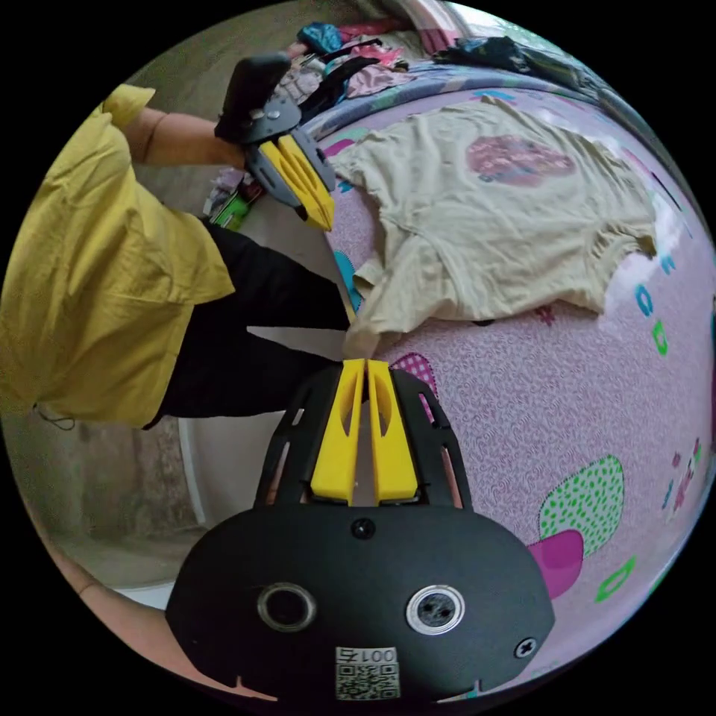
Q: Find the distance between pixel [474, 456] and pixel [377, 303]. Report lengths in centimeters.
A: Roughly 20.8 cm
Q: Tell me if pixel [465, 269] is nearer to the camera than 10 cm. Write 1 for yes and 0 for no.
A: 0
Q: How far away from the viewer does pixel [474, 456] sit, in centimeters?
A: Roughly 20.9 cm
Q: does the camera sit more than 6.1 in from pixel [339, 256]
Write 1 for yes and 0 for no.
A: 1
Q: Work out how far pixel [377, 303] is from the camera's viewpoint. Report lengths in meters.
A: Roughly 0.230 m
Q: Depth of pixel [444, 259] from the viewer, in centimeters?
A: Roughly 22.4 cm
